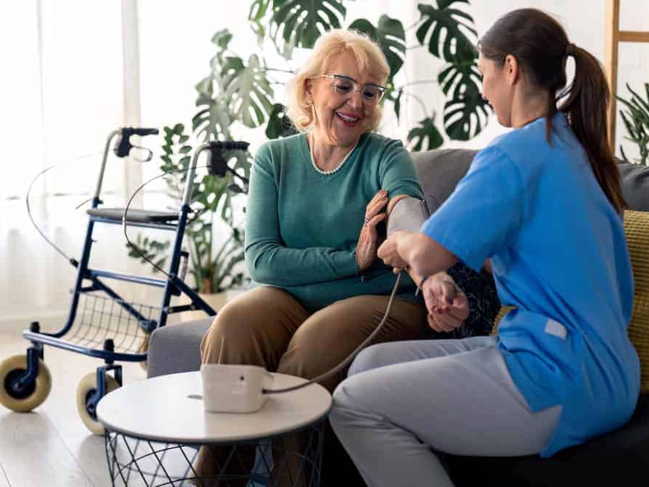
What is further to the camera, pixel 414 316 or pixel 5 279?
pixel 5 279

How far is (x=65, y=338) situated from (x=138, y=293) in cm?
48

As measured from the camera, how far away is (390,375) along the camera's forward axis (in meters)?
1.52

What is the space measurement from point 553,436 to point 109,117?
10.8 feet

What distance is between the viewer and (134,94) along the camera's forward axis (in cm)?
431

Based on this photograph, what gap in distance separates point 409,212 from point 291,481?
0.65 meters

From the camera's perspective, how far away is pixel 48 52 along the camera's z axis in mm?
4134

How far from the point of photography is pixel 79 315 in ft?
14.4

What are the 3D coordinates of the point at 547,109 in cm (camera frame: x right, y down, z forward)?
(40, -24, 155)

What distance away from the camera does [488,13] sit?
4.57 metres

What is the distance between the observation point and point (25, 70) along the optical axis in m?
4.09

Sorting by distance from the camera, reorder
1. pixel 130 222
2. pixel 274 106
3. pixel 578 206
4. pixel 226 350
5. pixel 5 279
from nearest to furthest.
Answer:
1. pixel 578 206
2. pixel 226 350
3. pixel 130 222
4. pixel 274 106
5. pixel 5 279

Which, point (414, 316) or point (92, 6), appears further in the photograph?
point (92, 6)

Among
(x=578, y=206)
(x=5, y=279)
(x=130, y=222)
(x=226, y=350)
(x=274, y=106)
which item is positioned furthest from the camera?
(x=5, y=279)

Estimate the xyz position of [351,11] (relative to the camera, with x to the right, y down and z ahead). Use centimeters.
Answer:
(14, -124, 460)

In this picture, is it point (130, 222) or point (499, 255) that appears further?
point (130, 222)

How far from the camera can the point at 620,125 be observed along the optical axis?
399 centimetres

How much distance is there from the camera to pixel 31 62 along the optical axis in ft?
13.4

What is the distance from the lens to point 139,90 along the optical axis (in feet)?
14.2

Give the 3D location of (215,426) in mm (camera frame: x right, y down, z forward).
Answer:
(-169, 283, 1341)

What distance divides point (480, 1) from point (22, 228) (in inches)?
103

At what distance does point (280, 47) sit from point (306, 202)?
2.42 metres

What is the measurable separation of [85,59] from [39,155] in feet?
1.68
